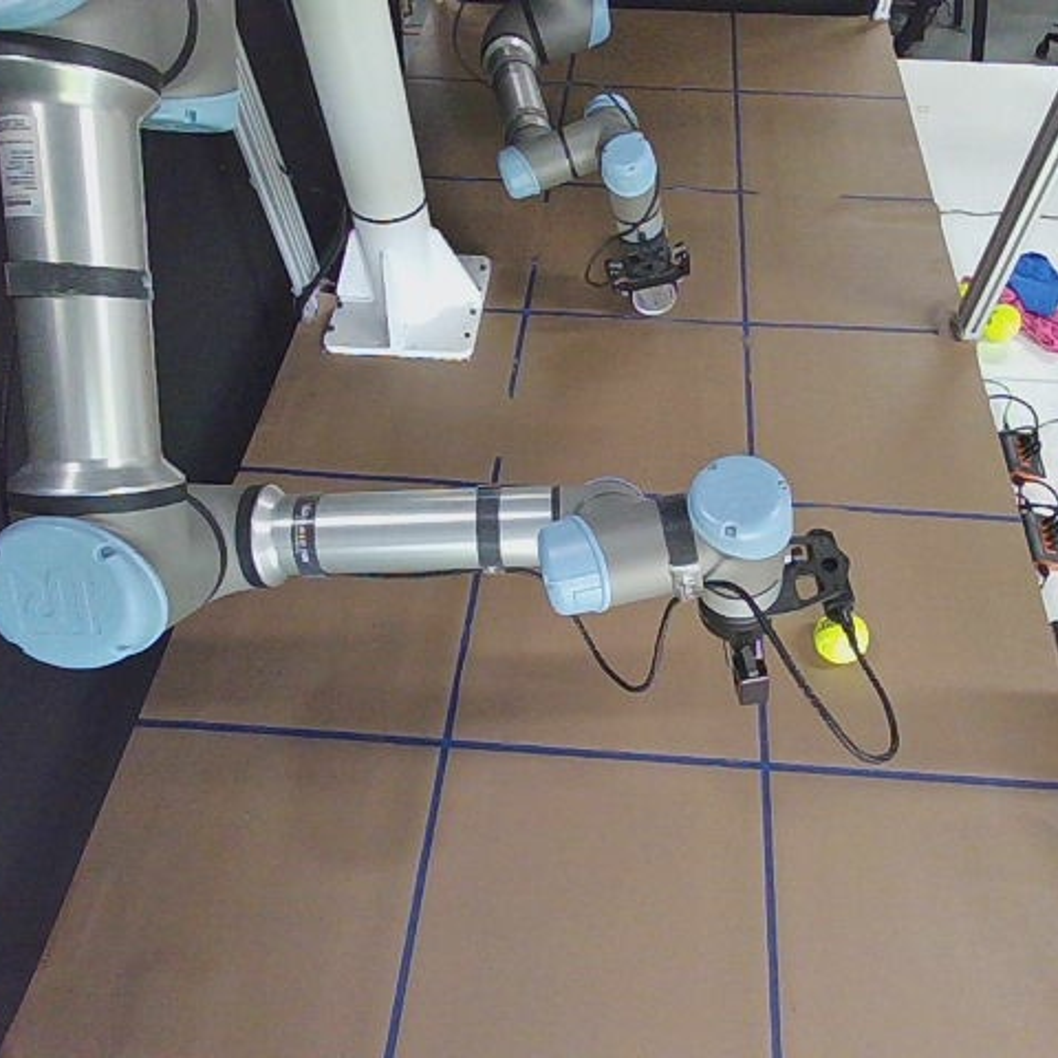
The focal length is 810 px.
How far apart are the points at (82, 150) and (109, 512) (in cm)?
24.1
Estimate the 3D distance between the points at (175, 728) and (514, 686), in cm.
43.1
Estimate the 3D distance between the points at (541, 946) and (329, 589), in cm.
55.1
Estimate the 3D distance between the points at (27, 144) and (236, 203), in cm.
91.2
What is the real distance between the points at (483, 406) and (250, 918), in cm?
79.3
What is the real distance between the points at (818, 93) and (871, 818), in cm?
168.8
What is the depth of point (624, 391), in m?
1.369
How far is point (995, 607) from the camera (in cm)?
113.0
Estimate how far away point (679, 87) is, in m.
1.946
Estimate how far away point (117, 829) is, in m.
0.962
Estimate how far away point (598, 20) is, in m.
1.434
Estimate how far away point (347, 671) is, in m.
1.078
